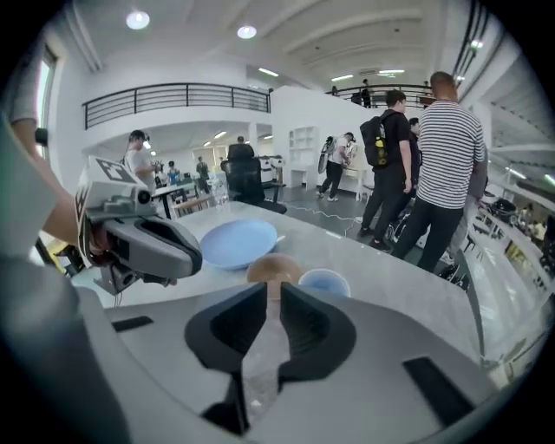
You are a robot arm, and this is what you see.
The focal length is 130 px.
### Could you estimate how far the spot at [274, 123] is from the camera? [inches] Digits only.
178.7

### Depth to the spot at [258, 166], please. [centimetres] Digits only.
166.0

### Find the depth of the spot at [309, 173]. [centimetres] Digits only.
392.1

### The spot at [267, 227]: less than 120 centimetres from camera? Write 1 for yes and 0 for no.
1

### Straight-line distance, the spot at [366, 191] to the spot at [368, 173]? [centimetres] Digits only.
48.2

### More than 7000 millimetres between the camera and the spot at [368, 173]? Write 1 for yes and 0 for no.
0

